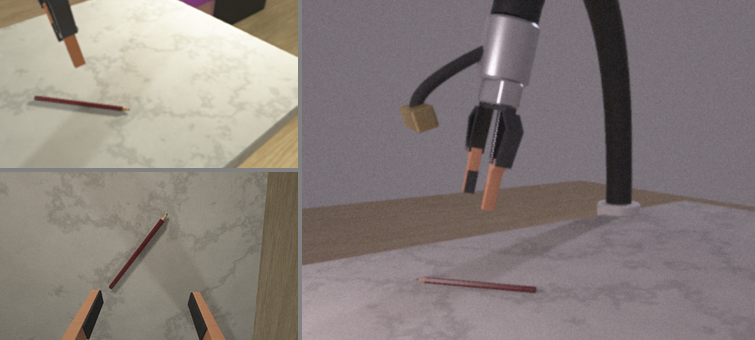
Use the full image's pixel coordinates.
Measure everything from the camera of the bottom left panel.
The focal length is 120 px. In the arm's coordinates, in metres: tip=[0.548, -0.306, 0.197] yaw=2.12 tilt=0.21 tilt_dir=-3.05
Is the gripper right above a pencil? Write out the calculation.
Pencil: at (138, 251)
Where the gripper would land: (141, 256)
Error right in the picture ≈ -0.005 m
Error up in the picture ≈ 0.010 m
Picture right, in the arm's axes = (cos(yaw), sin(yaw)) = (cos(2.12), sin(2.12)) = (-0.522, 0.853)
Picture up, in the arm's axes = (-sin(yaw), cos(yaw)) = (-0.853, -0.522)
Move = error right * picture right + error up * picture up = -0.005 * (-0.522, 0.853) + 0.010 * (-0.853, -0.522) = (-0.006, -0.009) m
Goal = tip + move = (0.548, -0.306) + (-0.006, -0.009) = (0.542, -0.315) m
Length of the move = sqrt((-0.006)^2 + (-0.009)^2) = 0.011 m
Lined up (within 0.02 m)? 0.011 < 0.02, so yes
